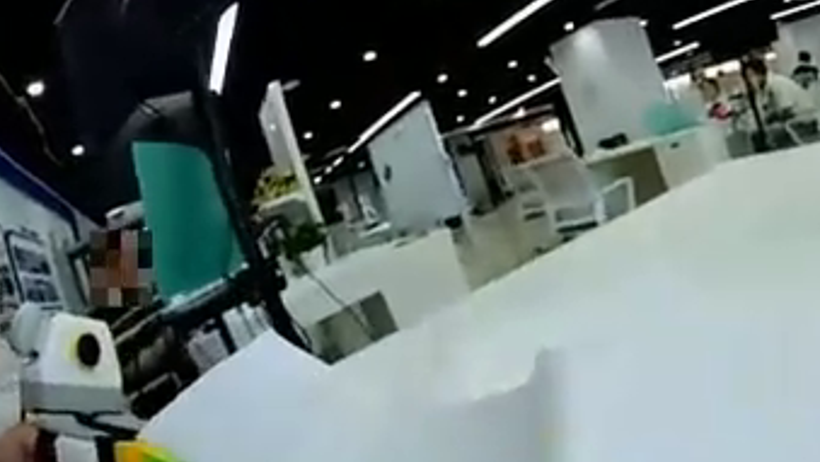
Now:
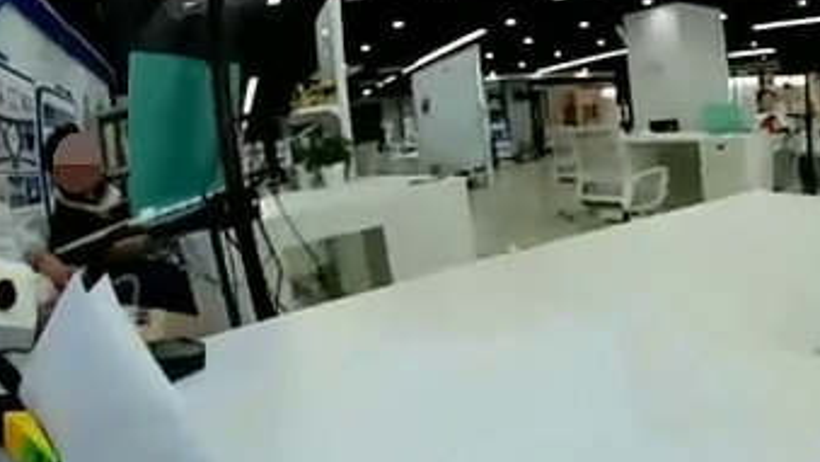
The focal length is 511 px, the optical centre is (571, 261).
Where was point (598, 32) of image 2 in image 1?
[528, 68]
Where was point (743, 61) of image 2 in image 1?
[672, 62]
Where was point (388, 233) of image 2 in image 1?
[387, 296]
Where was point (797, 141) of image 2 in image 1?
[745, 121]
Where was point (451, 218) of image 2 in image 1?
[444, 269]
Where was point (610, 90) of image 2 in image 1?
[552, 122]
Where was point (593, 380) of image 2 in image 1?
[684, 297]
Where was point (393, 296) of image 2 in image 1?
[453, 310]
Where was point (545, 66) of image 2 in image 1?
[482, 115]
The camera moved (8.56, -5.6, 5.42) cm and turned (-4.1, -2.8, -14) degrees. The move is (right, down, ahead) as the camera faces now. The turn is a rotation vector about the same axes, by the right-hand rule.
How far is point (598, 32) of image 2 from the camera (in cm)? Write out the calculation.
Match in image 1: (528, 68)
Lens distortion: too large to triangulate
Depth by eye ≈ 516.8 cm
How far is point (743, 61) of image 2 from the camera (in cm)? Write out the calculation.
Match in image 1: (672, 62)
Lens distortion: too large to triangulate
Depth by eye ≈ 517.8 cm
